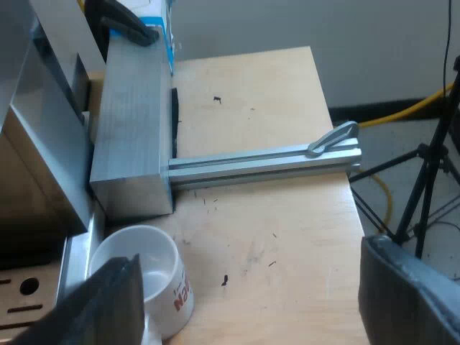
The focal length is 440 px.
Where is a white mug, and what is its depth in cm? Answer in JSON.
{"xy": [168, 292], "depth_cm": 38.8}
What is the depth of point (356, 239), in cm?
50.0
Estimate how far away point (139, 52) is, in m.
0.615
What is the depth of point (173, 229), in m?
0.526
